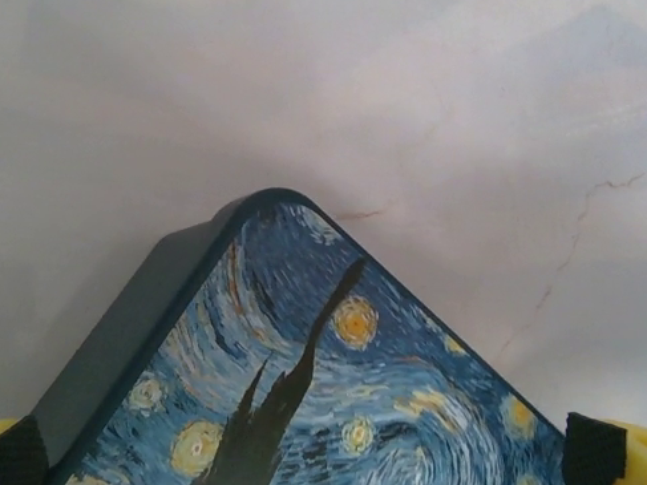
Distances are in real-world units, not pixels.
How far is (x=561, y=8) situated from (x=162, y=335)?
12.71 inches

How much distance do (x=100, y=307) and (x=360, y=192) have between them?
116mm

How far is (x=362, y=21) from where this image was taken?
23.5 centimetres

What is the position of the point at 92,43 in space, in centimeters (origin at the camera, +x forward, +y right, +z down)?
(17.0, -7.7, -6.6)

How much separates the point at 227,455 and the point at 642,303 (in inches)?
13.09

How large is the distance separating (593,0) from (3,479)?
39.4 centimetres

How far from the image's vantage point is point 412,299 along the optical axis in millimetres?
138

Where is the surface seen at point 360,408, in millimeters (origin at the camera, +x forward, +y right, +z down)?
(126, 9, 40)

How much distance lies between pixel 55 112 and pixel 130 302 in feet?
0.23

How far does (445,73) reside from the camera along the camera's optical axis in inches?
10.30

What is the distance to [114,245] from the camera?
16.8cm

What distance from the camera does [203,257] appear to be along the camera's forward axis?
0.358 ft

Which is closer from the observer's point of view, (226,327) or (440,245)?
(226,327)

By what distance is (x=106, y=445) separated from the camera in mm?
93

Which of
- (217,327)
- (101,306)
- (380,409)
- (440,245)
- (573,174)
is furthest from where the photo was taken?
(573,174)

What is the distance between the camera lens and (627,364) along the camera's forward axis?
0.33 meters

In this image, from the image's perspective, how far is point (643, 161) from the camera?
362 mm

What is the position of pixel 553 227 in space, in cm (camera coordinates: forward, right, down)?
(30.1, 12.9, -0.8)

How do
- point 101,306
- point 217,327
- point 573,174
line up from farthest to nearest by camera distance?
1. point 573,174
2. point 101,306
3. point 217,327

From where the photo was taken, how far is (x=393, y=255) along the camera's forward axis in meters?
0.23

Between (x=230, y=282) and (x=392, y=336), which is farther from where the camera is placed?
(x=392, y=336)

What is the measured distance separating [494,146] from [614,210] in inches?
4.54

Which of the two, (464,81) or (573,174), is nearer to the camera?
(464,81)
